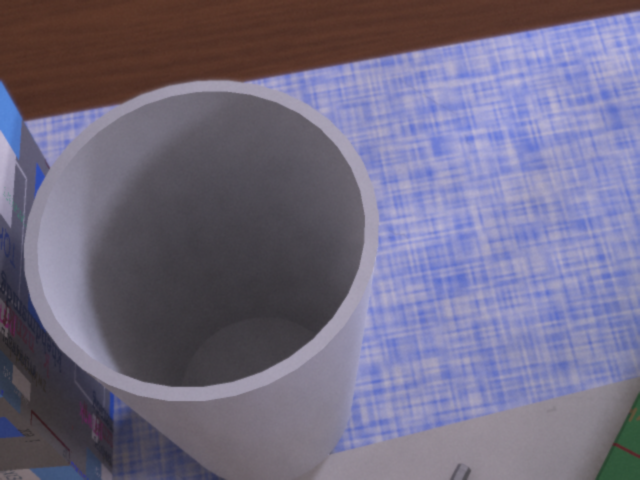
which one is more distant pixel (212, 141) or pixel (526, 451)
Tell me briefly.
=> Pixel (526, 451) is more distant.
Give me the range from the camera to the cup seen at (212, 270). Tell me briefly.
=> Estimated at 13.2 inches.
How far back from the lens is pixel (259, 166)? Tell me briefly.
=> I'd estimate 11.6 inches.
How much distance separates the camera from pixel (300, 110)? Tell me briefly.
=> It's roughly 10.5 inches from the lens.
